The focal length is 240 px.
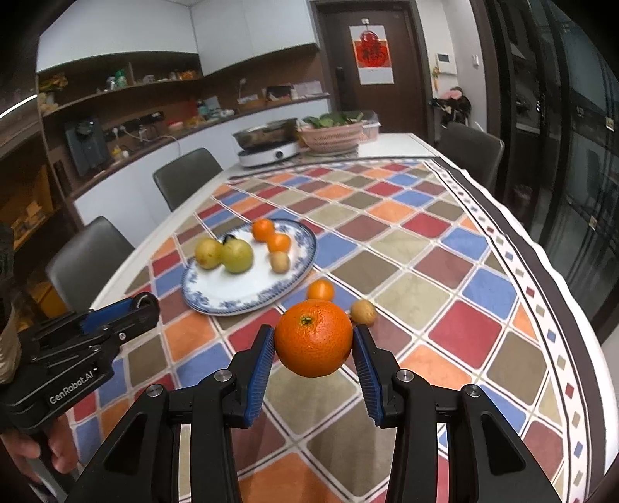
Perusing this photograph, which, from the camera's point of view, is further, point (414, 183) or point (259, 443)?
point (414, 183)

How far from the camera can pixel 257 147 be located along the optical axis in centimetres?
78.7

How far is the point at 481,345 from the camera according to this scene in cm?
18.5

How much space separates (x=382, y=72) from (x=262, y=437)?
256.0cm

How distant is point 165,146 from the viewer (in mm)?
1079

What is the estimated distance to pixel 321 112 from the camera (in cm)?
163.8

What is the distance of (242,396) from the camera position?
71mm

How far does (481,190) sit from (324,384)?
0.515 m

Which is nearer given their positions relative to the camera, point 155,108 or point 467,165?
point 467,165

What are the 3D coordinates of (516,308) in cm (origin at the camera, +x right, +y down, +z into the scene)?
(23.9, 4.9, 20.1)

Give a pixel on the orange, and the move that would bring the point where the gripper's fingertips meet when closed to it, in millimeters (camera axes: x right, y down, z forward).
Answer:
(313,338), offset (-1, -4, -25)

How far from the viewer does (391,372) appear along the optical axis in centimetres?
8.0

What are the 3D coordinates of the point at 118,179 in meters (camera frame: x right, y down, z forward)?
(-0.928, -0.417, 0.801)

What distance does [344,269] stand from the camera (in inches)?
12.14

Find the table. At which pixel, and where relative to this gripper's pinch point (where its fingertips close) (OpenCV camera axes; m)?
[406, 294], offset (0.105, -0.005, 0.127)

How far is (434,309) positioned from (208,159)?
113.3cm

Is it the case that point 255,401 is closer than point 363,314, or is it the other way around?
point 255,401

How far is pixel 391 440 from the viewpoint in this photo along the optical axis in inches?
5.62

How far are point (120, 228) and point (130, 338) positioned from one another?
1087 millimetres
